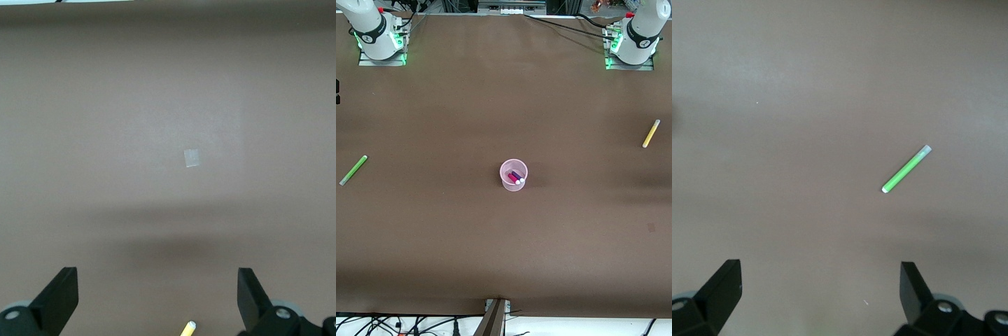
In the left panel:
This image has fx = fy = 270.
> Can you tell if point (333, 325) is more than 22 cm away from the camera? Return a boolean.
False
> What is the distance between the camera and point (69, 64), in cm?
48.2 cm.
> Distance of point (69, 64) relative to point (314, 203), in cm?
49.8 cm.
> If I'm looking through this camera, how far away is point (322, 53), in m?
0.466 m.
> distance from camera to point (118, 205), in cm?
48.3 cm.
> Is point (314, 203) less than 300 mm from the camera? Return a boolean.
False
